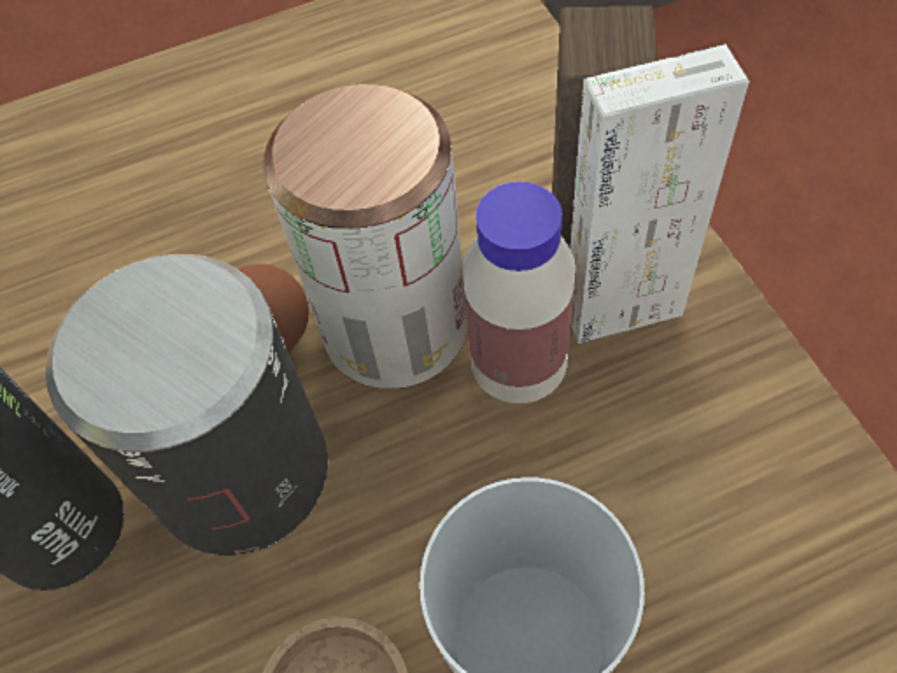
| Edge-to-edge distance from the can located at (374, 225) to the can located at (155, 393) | 0.9 in |
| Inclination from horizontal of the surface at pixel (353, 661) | 0 degrees |
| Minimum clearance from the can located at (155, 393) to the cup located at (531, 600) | 2.6 in |
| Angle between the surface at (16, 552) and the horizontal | 90 degrees |
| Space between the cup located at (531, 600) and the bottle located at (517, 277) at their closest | 2.7 in |
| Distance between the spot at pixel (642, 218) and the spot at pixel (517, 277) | 2.2 in |
